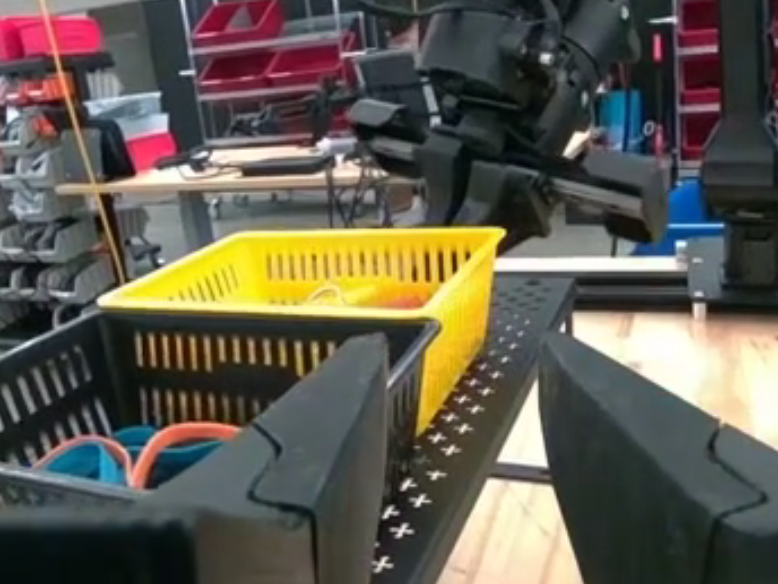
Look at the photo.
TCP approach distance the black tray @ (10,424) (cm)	13
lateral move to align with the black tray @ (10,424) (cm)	left 15
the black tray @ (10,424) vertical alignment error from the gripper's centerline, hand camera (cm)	down 10
